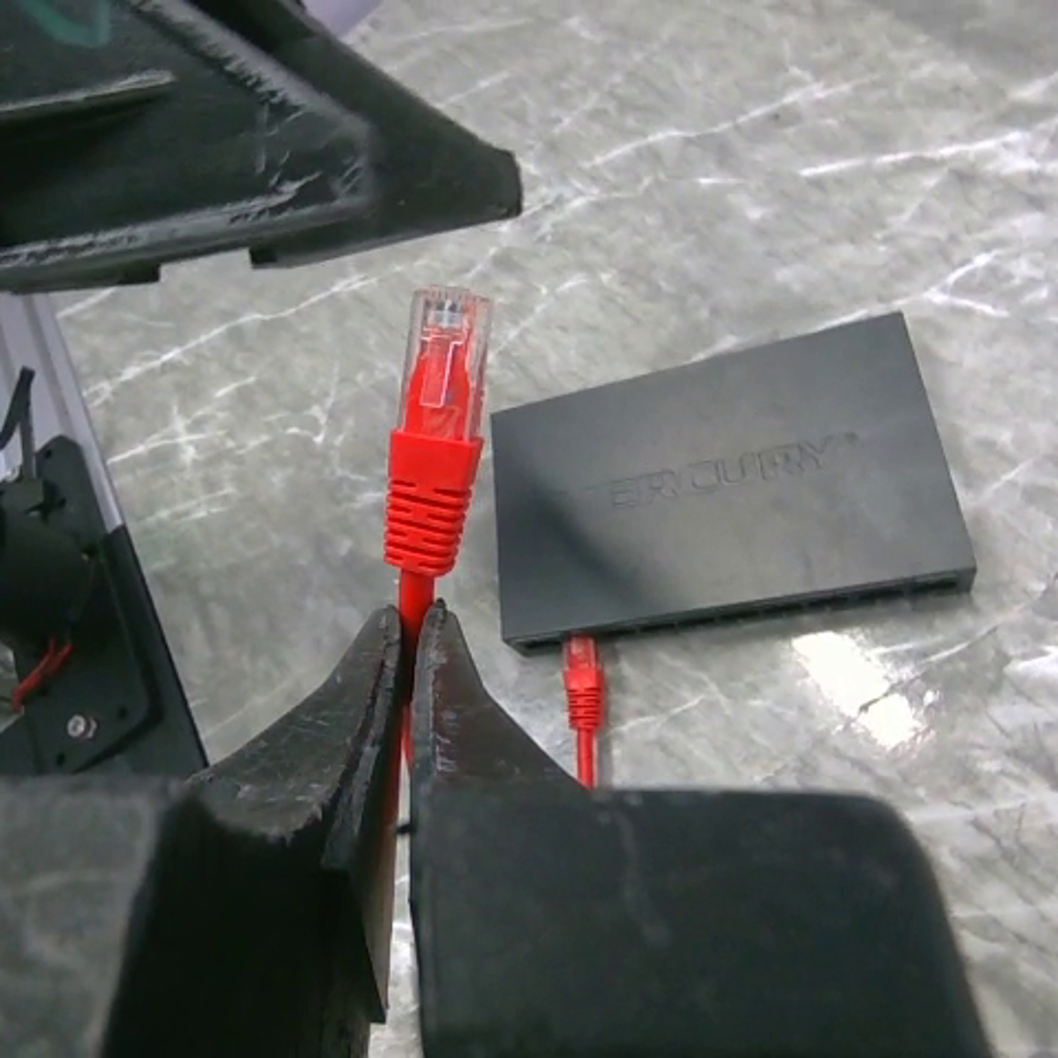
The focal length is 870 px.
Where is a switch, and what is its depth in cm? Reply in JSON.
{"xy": [726, 508], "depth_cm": 30.8}
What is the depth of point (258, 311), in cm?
49.0
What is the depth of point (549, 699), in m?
0.334
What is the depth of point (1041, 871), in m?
0.252
